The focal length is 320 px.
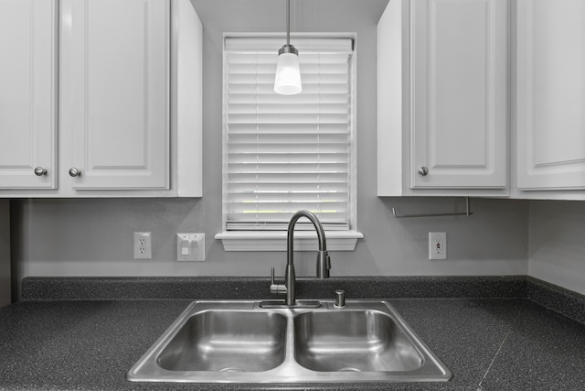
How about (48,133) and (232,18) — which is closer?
(48,133)

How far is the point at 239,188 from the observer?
1.53 metres

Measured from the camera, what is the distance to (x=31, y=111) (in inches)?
44.6

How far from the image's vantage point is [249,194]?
1.53 meters

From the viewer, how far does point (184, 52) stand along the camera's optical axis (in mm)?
1196

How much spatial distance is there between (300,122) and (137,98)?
701 mm

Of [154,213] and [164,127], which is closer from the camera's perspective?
[164,127]

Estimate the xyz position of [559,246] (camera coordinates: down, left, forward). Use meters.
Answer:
(0.21, -1.07, 1.30)

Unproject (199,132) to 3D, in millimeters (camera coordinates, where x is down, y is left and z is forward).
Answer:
(-276, 406, 1419)

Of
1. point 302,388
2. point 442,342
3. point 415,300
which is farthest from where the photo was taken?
point 415,300

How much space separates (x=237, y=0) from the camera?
1.45m

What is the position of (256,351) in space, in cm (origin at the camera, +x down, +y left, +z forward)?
(59, 14, 124)

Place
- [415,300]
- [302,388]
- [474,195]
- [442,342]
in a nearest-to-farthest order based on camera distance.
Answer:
[302,388], [442,342], [474,195], [415,300]

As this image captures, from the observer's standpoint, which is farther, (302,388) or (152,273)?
(152,273)

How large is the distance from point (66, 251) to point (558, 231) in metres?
2.08

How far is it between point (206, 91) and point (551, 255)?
163 centimetres

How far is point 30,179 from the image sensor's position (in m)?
1.13

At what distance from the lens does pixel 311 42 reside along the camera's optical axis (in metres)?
1.49

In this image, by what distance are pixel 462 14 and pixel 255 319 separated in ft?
4.43

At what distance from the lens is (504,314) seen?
4.03 feet

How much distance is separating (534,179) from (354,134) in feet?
2.31

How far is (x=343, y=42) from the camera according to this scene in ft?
4.88

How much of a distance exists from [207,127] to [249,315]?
0.83 meters
